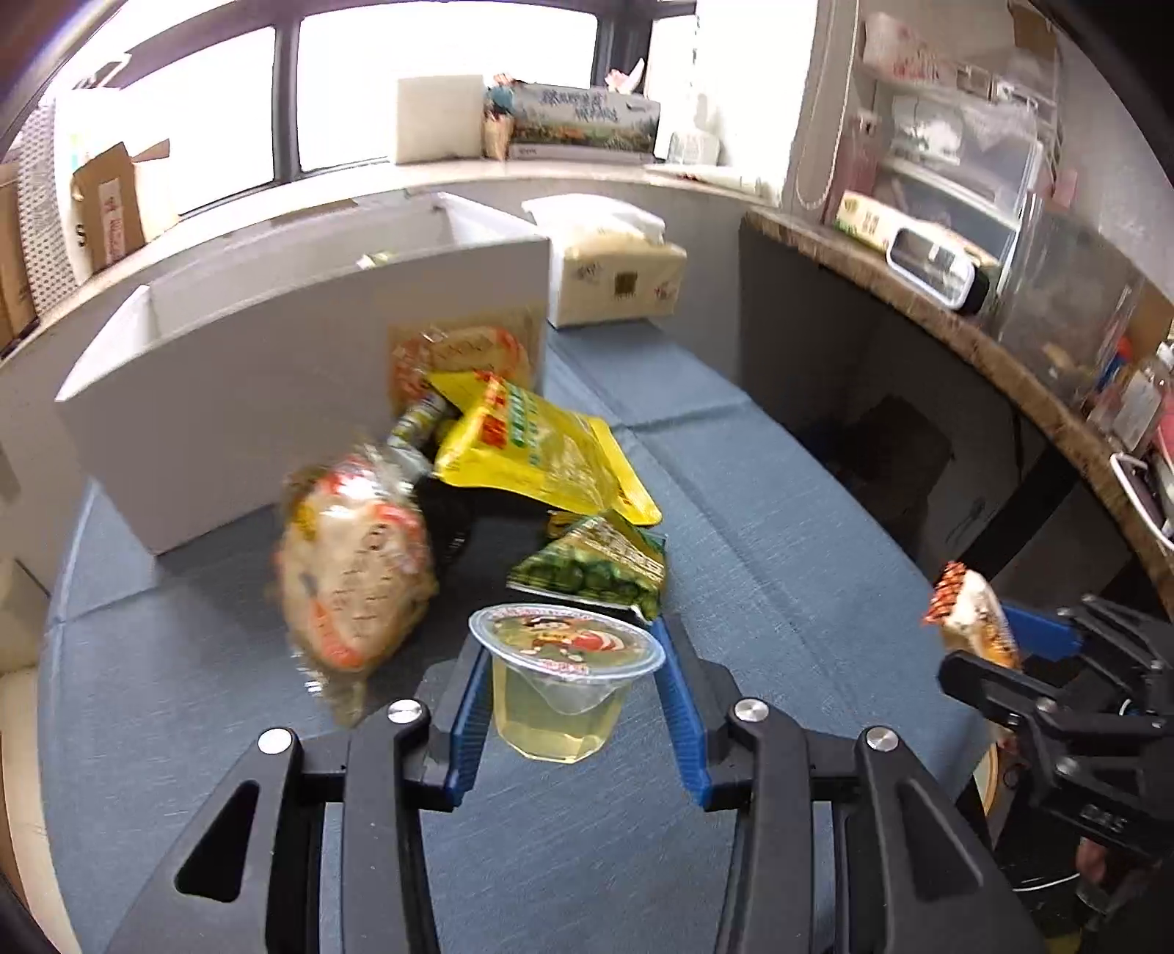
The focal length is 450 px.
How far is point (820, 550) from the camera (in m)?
0.242
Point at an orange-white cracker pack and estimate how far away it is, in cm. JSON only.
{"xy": [353, 573], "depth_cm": 15.5}
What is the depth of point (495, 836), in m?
0.134
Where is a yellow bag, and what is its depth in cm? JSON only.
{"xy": [540, 448], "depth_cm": 20.9}
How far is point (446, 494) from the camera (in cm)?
17.9
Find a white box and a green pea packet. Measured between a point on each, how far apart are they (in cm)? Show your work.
White box: pixel (294, 390), depth ≈ 19.1 cm
Green pea packet: pixel (595, 573), depth ≈ 18.3 cm
Gap across the image ≈ 17.4 cm
Depth gap = 19.1 − 18.3 = 0.8 cm
Total distance = √(gap across the image² + depth gap²) = √(17.4² + 0.8²) = 17.4 cm
